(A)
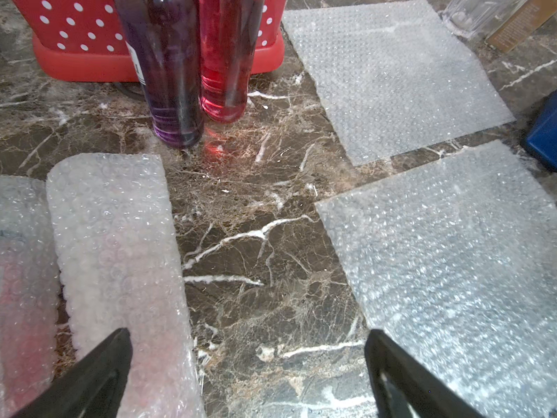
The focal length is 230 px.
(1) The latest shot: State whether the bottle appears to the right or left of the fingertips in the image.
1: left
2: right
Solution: 1
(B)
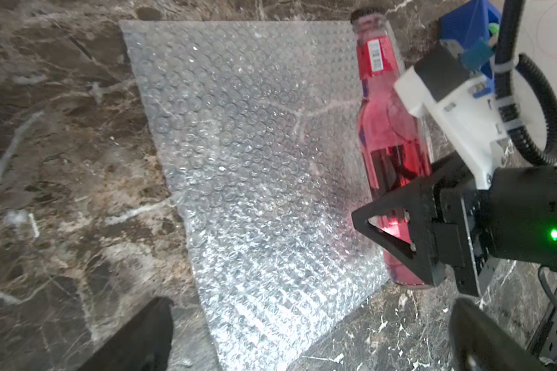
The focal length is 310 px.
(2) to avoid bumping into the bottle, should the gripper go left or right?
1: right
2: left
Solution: 2
